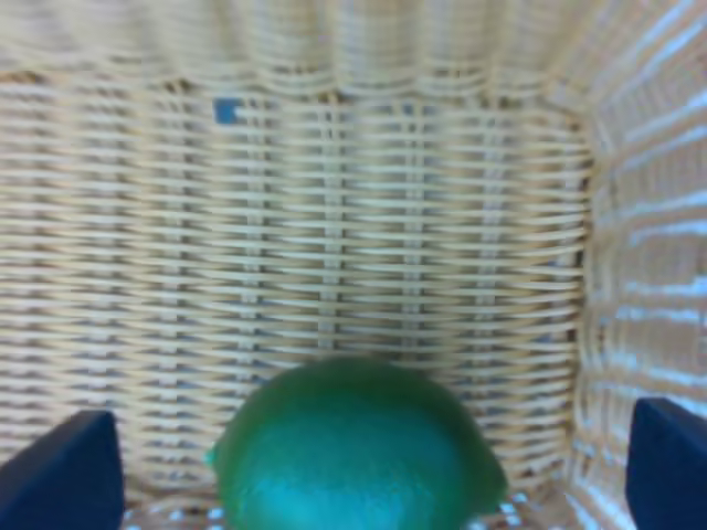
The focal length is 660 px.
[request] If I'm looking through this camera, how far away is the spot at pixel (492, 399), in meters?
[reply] 0.235m
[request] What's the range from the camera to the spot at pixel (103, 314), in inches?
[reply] 8.9in
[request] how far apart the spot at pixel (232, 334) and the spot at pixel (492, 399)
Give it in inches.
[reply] 3.7in
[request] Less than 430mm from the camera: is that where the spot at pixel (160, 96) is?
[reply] Yes
